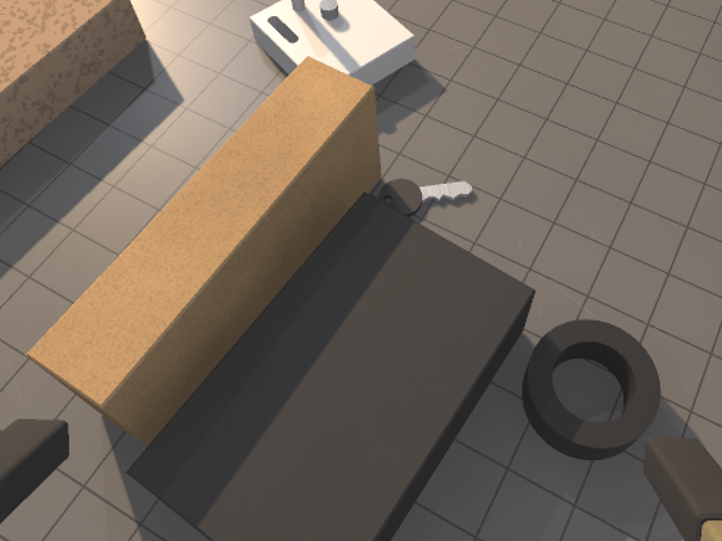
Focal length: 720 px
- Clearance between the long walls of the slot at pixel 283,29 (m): 0.006
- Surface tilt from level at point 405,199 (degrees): 0
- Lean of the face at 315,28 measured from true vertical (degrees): 90
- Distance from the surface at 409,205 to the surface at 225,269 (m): 0.108
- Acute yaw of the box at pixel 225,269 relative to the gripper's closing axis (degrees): 60
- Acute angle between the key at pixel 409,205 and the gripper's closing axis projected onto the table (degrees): 2
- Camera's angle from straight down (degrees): 28
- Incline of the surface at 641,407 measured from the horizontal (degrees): 1
